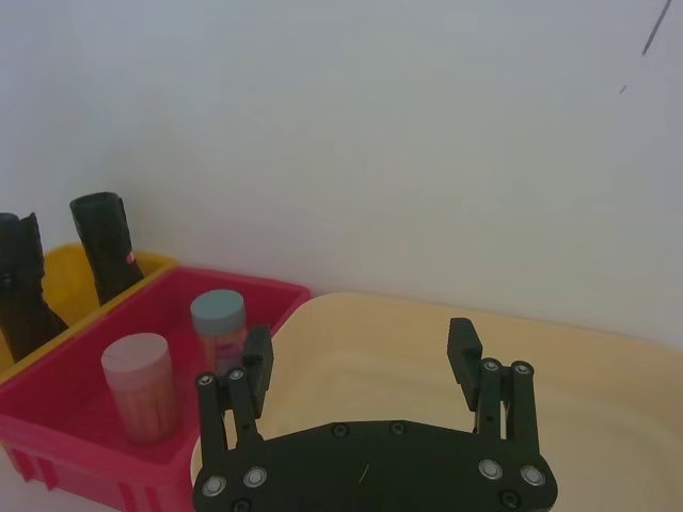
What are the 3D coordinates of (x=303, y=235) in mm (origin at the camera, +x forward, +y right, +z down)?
(444, -42, -22)

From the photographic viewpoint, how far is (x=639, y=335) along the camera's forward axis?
360 millimetres

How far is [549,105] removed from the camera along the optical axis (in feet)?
1.02

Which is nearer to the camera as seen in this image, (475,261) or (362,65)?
(362,65)

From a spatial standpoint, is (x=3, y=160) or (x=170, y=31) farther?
(x=3, y=160)

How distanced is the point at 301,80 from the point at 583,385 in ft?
1.24

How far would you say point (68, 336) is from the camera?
1.217ft

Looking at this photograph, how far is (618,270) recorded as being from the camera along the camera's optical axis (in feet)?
1.13

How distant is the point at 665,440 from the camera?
0.34m

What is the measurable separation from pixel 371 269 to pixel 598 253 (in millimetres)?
204

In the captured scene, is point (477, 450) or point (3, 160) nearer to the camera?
point (477, 450)

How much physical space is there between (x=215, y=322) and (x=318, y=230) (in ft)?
0.45

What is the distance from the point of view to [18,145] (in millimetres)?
520

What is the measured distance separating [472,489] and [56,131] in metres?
0.58

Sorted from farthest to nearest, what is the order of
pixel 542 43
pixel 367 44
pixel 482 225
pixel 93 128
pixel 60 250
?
pixel 60 250 > pixel 93 128 > pixel 482 225 > pixel 367 44 > pixel 542 43

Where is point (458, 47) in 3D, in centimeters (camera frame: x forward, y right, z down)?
(31.7, 8.7, -15.9)

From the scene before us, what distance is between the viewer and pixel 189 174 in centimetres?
45.6

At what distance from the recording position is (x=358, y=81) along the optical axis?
358 millimetres

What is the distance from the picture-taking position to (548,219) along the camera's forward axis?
34.9 centimetres

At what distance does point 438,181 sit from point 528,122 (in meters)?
0.09

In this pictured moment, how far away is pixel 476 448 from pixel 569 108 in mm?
286

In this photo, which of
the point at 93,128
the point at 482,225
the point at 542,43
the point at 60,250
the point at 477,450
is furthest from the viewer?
the point at 60,250

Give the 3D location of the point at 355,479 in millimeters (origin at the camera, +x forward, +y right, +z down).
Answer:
(103, 3, 55)
